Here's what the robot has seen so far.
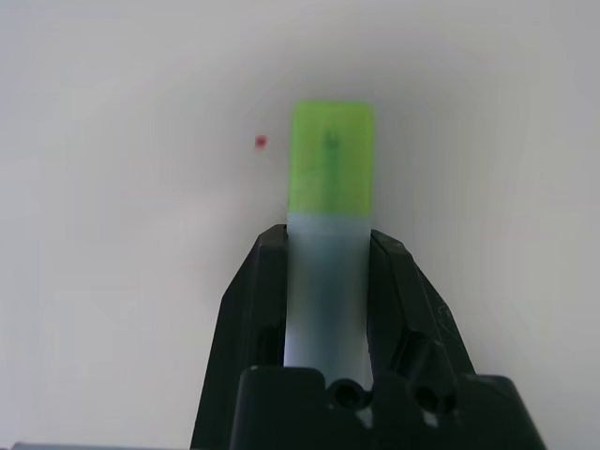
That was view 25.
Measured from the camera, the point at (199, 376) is 15.5 cm away.
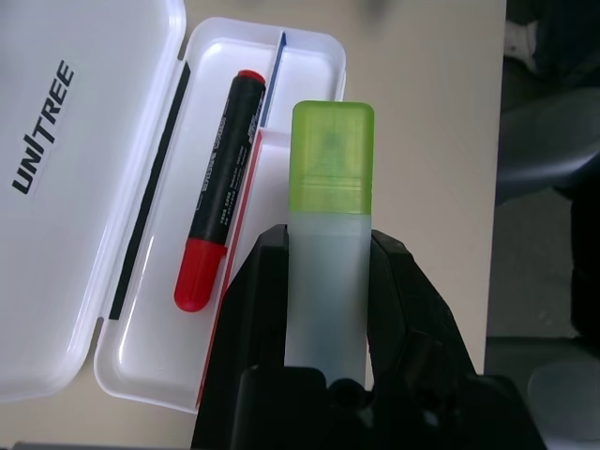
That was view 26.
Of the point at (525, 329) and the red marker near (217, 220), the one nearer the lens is the red marker near (217, 220).
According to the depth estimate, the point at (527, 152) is 33.9 cm from the camera.
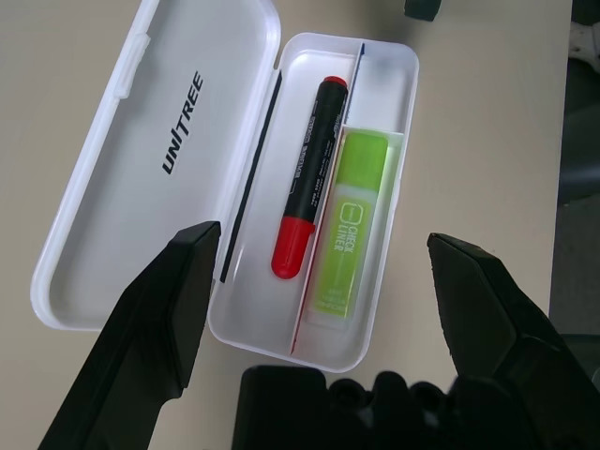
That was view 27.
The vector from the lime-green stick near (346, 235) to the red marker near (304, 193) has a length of 3.2 cm.
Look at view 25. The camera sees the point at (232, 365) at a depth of 7.1 cm.
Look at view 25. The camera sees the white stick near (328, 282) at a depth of 10.7 cm.
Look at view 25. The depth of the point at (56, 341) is 17.5 cm.
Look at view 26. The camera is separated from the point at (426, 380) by 7.0 cm.
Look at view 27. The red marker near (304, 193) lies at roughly 20.2 cm from the camera.
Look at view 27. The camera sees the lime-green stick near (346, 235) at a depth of 19.6 cm.
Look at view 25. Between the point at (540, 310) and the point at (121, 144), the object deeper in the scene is the point at (121, 144).
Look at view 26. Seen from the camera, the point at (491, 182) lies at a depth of 19.9 cm.
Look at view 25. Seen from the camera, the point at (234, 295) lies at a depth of 8.8 cm.
